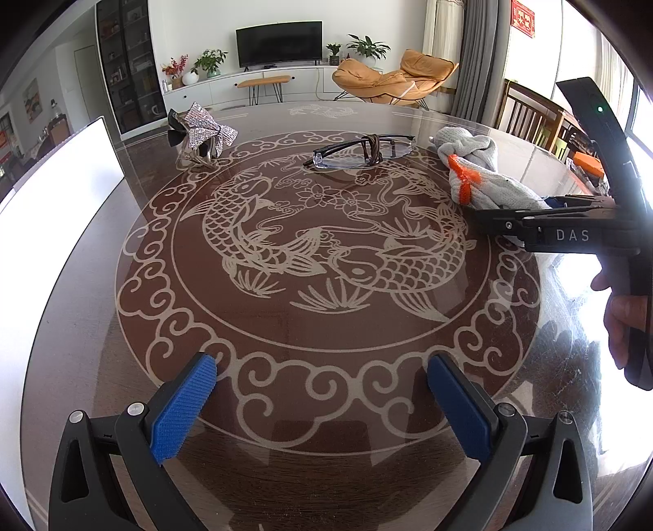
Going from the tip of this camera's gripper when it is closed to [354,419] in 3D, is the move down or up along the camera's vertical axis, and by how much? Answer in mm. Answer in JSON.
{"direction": "down", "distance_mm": 25}

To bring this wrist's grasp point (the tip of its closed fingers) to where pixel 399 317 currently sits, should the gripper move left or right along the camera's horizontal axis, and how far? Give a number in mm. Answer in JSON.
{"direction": "right", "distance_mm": 42}

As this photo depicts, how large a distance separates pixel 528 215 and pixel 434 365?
0.133 metres

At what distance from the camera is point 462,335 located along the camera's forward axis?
120 mm

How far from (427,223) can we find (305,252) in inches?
3.76

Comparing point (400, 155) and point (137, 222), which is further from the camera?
point (400, 155)

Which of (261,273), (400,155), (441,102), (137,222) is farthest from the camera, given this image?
(441,102)

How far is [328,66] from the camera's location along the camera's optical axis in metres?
1.782

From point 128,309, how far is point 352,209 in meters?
0.174

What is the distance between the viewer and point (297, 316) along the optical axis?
0.129m

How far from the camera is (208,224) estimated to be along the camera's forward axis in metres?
0.173

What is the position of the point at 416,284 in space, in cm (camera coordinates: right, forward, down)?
(5.7, 14.0, 0.1)

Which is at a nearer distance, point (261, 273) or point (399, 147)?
point (261, 273)

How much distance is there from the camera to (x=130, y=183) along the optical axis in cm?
23.4

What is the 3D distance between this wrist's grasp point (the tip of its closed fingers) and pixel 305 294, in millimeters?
30

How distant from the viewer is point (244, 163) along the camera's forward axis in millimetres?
231

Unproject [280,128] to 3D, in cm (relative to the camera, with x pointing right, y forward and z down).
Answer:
(-5.4, 29.4, -21.2)

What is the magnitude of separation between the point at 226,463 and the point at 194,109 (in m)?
0.265

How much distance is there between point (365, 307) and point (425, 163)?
19.8 centimetres

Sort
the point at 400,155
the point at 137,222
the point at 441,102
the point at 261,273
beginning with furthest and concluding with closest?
the point at 441,102 > the point at 400,155 > the point at 137,222 > the point at 261,273

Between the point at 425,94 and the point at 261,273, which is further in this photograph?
the point at 425,94

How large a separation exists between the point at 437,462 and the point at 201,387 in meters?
0.110

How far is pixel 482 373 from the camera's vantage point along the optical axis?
106 mm

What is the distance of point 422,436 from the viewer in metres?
0.091

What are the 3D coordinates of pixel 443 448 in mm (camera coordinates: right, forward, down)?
(57, 86, 76)

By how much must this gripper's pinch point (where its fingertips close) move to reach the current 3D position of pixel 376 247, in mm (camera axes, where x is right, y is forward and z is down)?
(37, 26, -57)

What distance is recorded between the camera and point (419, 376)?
0.108 meters
